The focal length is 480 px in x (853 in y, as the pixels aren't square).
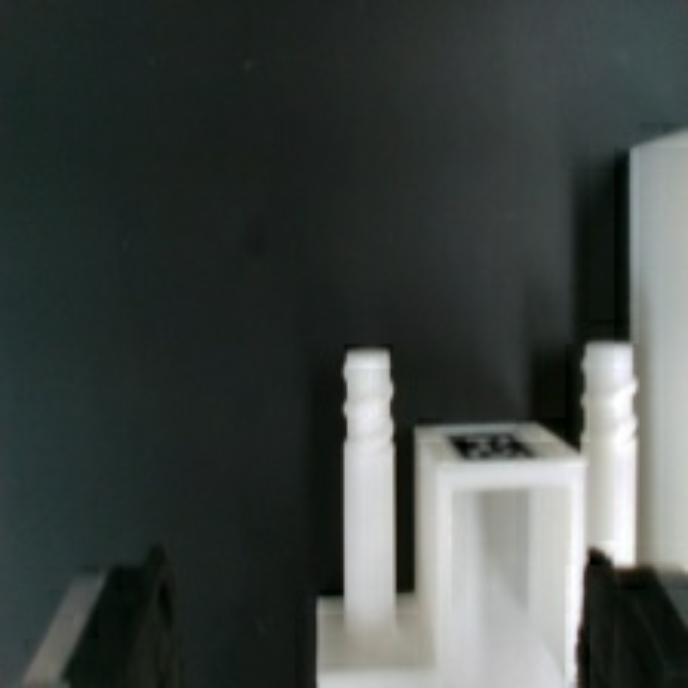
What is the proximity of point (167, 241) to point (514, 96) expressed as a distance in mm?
110

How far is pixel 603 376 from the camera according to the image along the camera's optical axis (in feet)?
0.452

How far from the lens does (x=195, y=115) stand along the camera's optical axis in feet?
0.479

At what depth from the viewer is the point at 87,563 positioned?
150 millimetres

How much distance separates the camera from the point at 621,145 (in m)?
0.154

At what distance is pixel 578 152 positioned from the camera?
0.504ft

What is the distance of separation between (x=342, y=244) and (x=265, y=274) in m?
0.024

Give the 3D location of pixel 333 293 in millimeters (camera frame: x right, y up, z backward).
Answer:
(-5, 8, -151)

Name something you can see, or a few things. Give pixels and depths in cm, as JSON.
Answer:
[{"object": "tag", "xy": [492, 446], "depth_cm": 13.8}]

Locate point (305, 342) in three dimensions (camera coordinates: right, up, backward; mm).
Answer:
(-14, -1, -151)

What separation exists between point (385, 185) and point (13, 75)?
0.111 m

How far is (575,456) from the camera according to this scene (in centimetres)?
13.0

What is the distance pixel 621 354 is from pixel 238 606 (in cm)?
12.1

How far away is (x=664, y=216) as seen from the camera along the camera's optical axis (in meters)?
0.138

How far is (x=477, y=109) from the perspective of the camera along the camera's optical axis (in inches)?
5.95
